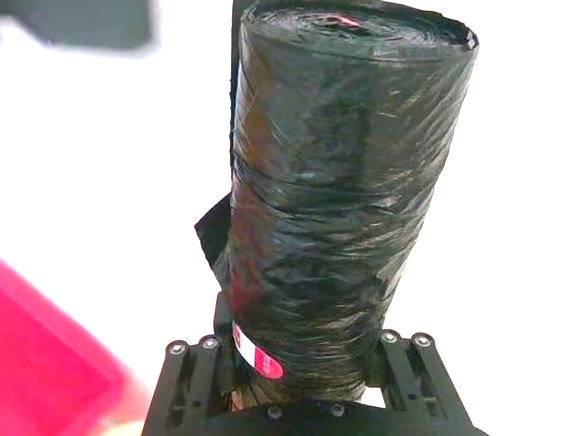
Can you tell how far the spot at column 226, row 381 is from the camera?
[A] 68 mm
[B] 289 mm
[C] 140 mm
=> [C]
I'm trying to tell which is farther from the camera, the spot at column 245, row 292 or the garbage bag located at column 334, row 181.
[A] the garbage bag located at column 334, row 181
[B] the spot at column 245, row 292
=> [B]
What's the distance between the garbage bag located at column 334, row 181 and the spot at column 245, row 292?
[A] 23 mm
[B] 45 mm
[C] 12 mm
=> [B]
